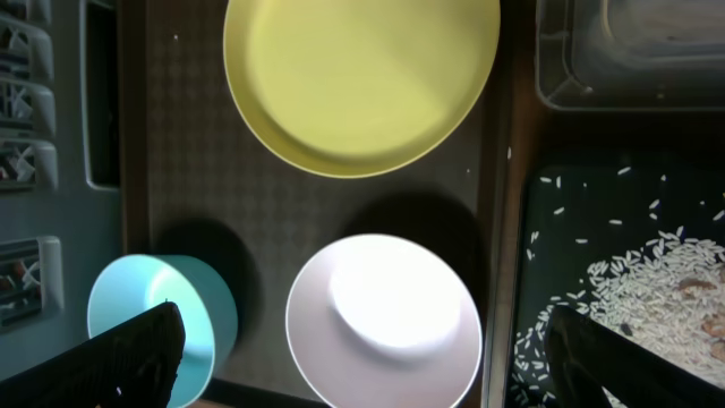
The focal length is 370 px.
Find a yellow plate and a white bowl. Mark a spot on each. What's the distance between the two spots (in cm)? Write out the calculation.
Yellow plate: pixel (360, 78), depth ~ 25.4 cm
White bowl: pixel (383, 317), depth ~ 26.3 cm
Gap across the image ~ 16.9 cm
Depth gap = 26.3 - 25.4 = 0.9 cm
Straight-line distance = sqrt(gap across the image**2 + depth gap**2) = sqrt(16.9**2 + 0.9**2) = 16.9 cm
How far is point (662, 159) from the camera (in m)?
0.210
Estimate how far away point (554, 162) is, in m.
0.226
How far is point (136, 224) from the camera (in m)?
0.317
